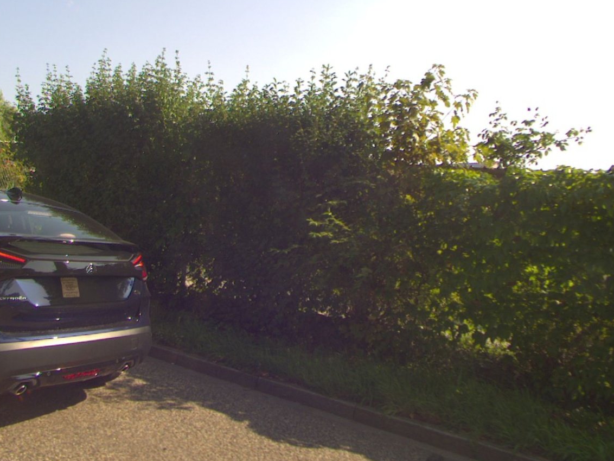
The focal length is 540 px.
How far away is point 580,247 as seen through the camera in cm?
487

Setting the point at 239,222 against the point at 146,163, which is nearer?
the point at 239,222

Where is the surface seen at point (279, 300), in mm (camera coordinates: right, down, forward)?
(-339, 814, 6534)

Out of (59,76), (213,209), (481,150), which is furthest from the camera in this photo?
(59,76)

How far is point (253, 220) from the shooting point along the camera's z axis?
6.31 metres

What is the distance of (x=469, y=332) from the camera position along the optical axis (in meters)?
5.35

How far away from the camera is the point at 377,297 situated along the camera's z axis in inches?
226

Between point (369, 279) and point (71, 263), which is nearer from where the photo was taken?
point (71, 263)

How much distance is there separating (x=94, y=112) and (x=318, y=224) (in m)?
3.87

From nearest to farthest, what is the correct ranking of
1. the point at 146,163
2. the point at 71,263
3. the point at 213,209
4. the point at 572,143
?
1. the point at 71,263
2. the point at 572,143
3. the point at 213,209
4. the point at 146,163

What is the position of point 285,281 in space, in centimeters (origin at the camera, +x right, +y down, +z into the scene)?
(-24, 54, 587)

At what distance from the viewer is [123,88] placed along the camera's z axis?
703 cm

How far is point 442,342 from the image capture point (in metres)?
5.46

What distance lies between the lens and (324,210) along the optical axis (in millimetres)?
5822

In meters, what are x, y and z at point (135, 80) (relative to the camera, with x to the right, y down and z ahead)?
(-2.68, -2.25, 8.24)

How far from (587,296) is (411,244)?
5.29 ft

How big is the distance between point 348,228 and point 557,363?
2506 millimetres

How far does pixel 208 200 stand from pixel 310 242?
6.15ft

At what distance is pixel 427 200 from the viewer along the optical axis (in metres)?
5.47

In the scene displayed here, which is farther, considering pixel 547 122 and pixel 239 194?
pixel 239 194

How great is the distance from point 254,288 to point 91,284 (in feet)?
10.1

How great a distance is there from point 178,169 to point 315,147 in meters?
2.23

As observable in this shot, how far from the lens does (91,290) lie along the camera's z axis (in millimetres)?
3089
